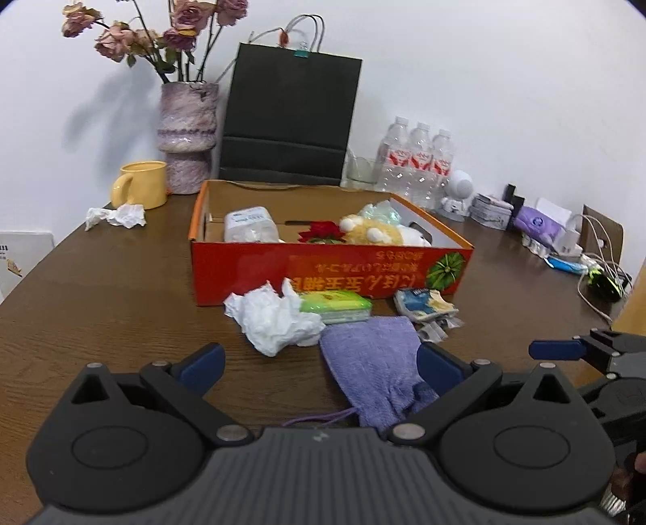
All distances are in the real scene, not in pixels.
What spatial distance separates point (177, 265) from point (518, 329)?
1.469 ft

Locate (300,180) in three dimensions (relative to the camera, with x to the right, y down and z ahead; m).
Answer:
(-0.044, -0.187, 0.607)

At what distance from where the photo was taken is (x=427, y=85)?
0.64m

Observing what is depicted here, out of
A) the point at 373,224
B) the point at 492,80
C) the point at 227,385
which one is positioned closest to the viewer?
the point at 227,385

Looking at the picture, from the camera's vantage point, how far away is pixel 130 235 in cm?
39.4

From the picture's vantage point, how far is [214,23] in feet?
1.38

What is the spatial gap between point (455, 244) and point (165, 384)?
39.1cm

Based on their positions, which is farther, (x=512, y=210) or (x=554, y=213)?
(x=512, y=210)

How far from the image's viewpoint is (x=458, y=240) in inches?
14.95

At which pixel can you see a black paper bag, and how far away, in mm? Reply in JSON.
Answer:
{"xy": [289, 120], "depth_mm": 547}

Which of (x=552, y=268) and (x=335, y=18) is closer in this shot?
(x=335, y=18)

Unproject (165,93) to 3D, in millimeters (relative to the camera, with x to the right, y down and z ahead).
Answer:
(-313, -354, 468)

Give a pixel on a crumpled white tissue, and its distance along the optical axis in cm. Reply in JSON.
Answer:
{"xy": [274, 318], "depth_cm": 24.3}

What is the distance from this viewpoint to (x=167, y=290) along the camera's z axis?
0.30 metres

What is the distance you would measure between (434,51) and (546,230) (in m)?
0.55

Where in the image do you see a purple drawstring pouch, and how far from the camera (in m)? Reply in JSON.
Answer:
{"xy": [372, 363], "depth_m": 0.221}

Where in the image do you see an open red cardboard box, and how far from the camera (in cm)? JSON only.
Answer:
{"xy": [323, 270], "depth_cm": 30.0}

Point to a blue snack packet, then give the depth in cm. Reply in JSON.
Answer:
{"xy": [424, 304], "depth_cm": 32.4}

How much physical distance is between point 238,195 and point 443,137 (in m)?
0.55

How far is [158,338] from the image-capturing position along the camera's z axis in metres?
0.24

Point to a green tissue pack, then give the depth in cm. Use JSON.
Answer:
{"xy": [337, 304], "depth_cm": 27.1}

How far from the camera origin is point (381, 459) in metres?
0.05

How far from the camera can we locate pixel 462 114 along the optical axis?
0.68 meters
